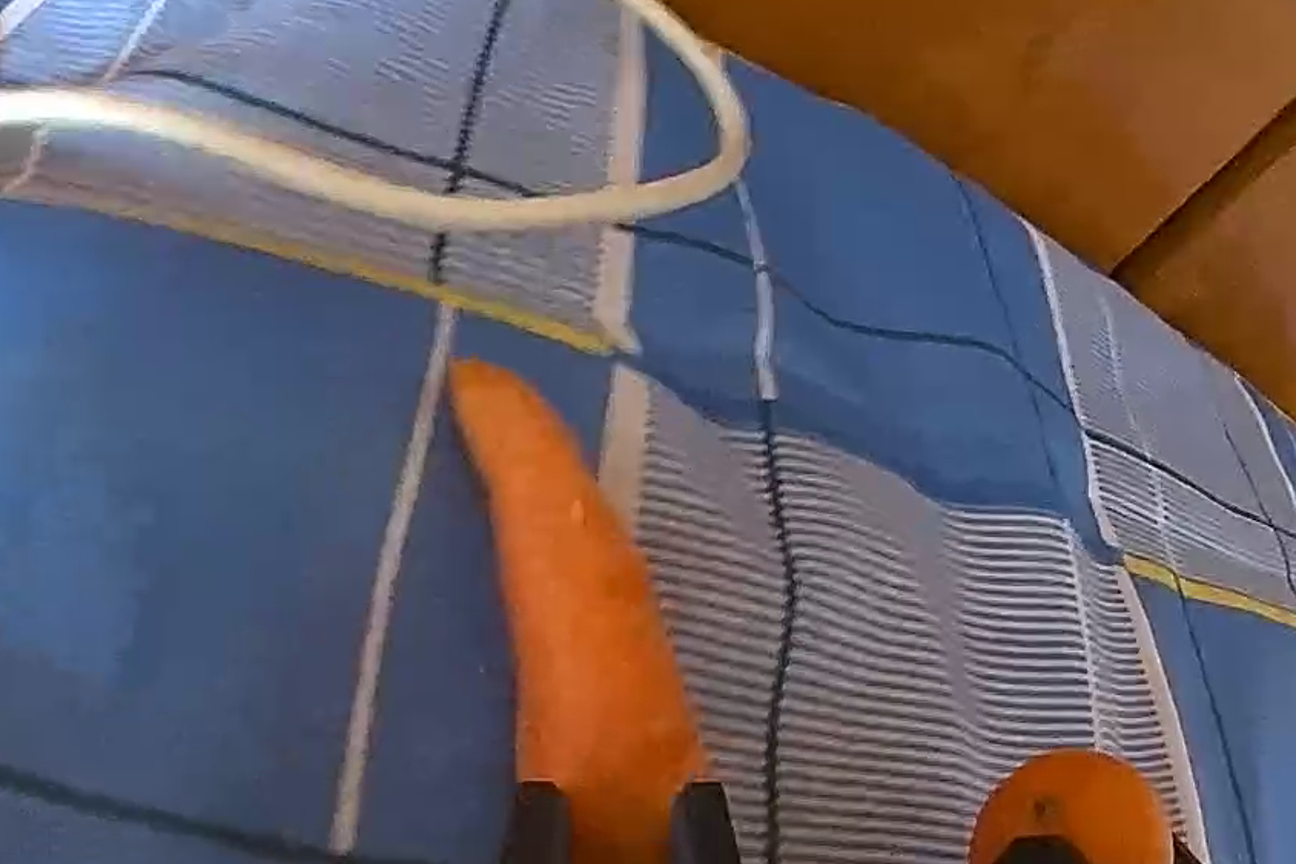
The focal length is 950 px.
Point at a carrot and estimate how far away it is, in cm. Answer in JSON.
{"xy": [607, 723], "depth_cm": 13.9}
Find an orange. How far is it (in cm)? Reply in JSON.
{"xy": [1084, 798], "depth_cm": 14.8}
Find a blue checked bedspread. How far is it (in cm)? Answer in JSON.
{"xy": [2, 654], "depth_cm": 12.1}
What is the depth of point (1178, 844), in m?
0.15
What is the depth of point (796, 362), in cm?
22.6
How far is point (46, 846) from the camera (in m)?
0.11
